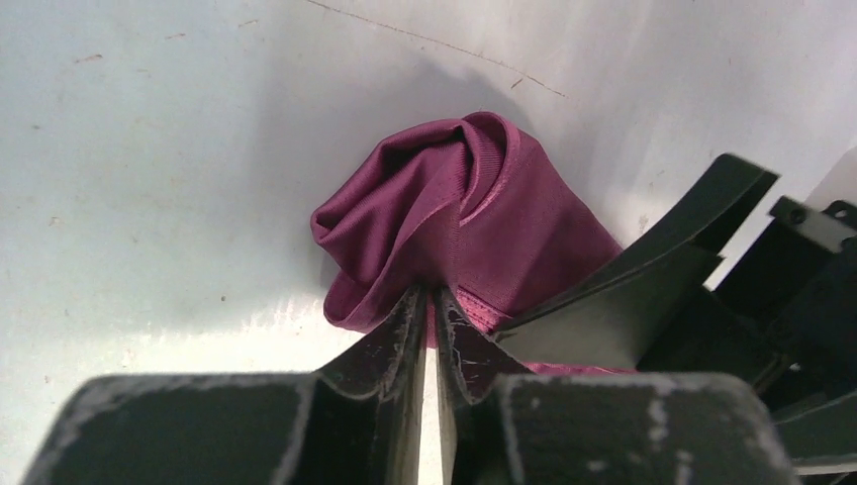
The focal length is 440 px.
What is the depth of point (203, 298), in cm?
12.5
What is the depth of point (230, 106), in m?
0.111
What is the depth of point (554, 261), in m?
0.178
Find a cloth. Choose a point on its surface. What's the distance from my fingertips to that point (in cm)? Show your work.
Where the fingertips would meet: at (426, 296), depth ≈ 14.9 cm
Cloth: at (456, 212), depth ≈ 13.7 cm
Ahead = object depth - fingertip depth = 13.7 - 14.9 = -1.2 cm
Right of the fingertips ≈ 1.0 cm
Down from the fingertips ≈ -2.8 cm
Straight-line distance = √(ahead² + right² + down²) = √((-1.2)² + 1.0² + (-2.8)²) = 3.2 cm
